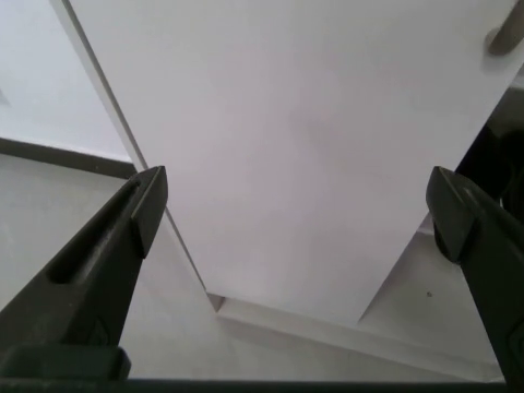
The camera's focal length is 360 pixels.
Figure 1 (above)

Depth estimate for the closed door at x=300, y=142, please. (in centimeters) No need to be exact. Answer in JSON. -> {"estimate_cm": 31}
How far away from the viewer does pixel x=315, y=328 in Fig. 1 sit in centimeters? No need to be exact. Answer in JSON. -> {"estimate_cm": 79}
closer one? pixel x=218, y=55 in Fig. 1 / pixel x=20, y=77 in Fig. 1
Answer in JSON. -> {"estimate": "pixel x=218, y=55 in Fig. 1"}
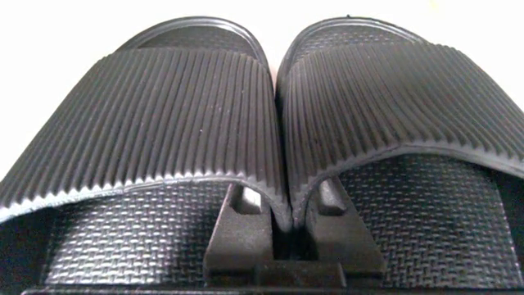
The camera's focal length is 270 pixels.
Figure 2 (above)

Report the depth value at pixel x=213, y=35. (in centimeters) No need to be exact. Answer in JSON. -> {"estimate_cm": 17}
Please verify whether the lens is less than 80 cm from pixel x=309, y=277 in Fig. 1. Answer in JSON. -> {"estimate": true}
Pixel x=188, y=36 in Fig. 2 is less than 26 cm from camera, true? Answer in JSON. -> {"estimate": true}
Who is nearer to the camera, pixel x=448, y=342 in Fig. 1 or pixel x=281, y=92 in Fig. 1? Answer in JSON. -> {"estimate": "pixel x=281, y=92 in Fig. 1"}
